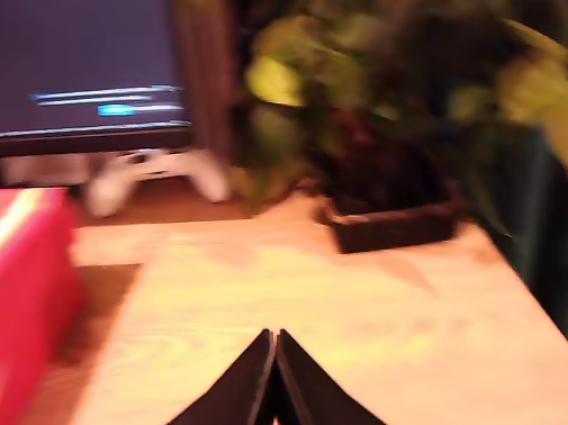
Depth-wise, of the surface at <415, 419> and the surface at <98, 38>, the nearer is the surface at <415, 419>.
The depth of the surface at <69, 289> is 42.1 centimetres.
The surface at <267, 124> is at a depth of 44.9 centimetres.
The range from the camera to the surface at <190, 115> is 45.0 centimetres.
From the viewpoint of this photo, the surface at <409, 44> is 39.8 centimetres away.
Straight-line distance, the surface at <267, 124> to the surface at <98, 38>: 15.5 centimetres.
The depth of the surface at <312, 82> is 42.5 centimetres.
